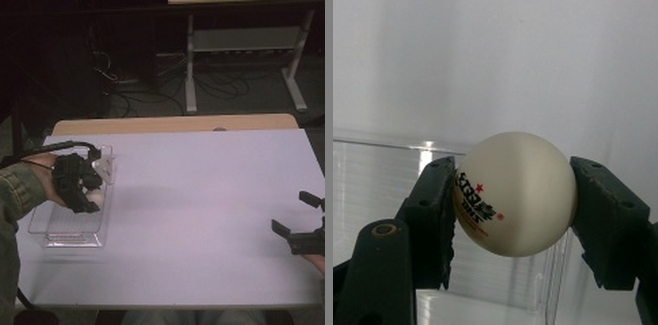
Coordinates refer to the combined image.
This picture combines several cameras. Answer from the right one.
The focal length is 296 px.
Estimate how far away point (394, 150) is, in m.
0.273
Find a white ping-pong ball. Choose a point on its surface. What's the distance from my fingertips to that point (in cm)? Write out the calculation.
Where the fingertips would meet: at (513, 178), depth ~ 11.2 cm
White ping-pong ball: at (514, 192), depth ~ 7.1 cm
Ahead = object depth - fingertip depth = 7.1 - 11.2 = -4.1 cm
Right of the fingertips ~ -0.4 cm
Down from the fingertips ~ 0.1 cm
Total distance = sqrt(ahead**2 + right**2 + down**2) = sqrt((-4.1)**2 + (-0.4)**2 + 0.1**2) = 4.1 cm
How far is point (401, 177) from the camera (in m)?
0.277
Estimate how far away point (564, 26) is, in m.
0.230
